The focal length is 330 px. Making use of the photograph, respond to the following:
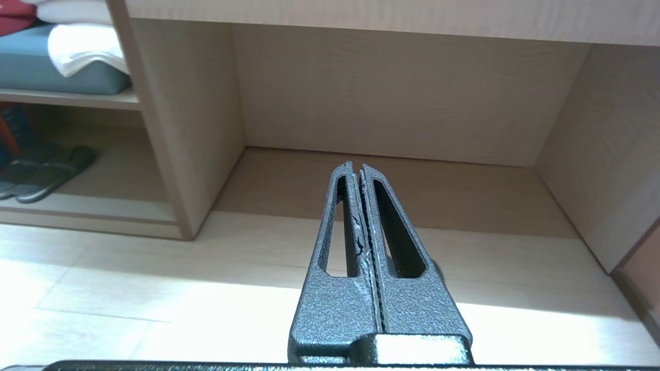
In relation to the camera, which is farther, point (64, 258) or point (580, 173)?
point (580, 173)

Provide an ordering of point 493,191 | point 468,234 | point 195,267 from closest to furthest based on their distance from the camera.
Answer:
1. point 195,267
2. point 468,234
3. point 493,191

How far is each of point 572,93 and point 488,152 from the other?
1.065 feet

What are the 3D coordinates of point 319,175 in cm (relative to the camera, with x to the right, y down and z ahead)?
(-4.8, -3.5, 123.1)

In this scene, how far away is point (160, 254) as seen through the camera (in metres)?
0.94

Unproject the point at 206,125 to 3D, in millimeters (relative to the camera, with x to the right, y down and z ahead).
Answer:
(-374, -176, 985)

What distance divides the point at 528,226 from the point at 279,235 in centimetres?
78.5

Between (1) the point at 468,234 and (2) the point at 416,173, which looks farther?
(2) the point at 416,173

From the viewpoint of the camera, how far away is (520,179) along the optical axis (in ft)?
4.10

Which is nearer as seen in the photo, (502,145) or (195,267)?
(195,267)

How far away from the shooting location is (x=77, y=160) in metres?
1.09

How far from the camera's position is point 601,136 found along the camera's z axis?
3.163ft

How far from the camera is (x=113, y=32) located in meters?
0.75

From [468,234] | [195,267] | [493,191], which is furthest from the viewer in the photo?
[493,191]

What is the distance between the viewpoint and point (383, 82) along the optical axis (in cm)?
117.3

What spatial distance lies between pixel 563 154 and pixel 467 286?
626 mm

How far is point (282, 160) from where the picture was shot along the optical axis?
1.30 metres

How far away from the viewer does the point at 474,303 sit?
2.755ft

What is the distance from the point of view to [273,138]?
1343mm

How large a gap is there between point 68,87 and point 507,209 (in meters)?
1.27

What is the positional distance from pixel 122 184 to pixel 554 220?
55.06 inches

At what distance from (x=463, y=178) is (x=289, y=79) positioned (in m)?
0.74

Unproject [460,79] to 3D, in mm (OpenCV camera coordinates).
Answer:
(438, -364, 1141)
